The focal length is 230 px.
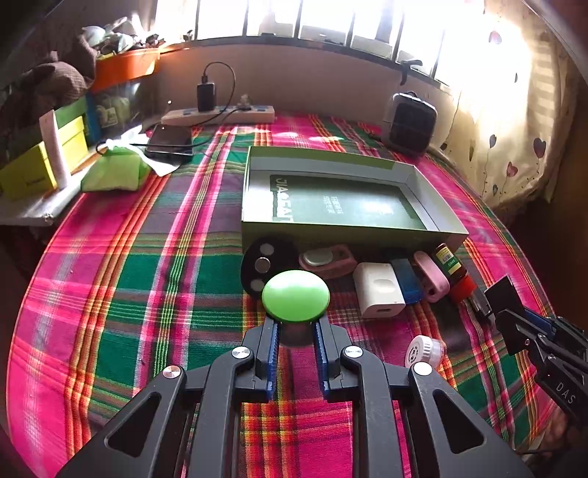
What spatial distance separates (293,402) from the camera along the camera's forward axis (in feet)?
0.379

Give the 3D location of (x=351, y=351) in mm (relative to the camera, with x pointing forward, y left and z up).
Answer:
(76, -21, -38)

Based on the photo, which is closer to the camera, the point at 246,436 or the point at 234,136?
the point at 246,436

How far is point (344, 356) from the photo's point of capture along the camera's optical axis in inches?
2.93

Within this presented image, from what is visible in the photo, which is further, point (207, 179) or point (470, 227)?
point (470, 227)

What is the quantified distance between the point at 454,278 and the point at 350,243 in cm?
10.5

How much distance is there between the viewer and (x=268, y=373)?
70 millimetres

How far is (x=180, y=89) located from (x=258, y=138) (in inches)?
15.48

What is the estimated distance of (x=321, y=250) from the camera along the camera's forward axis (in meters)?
0.172

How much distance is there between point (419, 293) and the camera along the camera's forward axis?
0.165m

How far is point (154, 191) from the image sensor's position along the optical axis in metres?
0.234

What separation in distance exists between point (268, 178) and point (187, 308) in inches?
7.18

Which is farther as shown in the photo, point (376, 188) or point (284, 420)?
point (376, 188)

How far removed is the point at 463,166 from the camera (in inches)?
20.74

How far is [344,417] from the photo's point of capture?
0.111 m

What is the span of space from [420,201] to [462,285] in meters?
0.163

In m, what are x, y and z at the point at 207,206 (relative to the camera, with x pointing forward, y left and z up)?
(0.225, 0.090, 0.046)

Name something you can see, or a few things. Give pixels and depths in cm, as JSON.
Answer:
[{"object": "green disc", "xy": [296, 294], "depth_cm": 11.1}, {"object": "green box", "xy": [352, 228], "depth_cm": 17.4}]
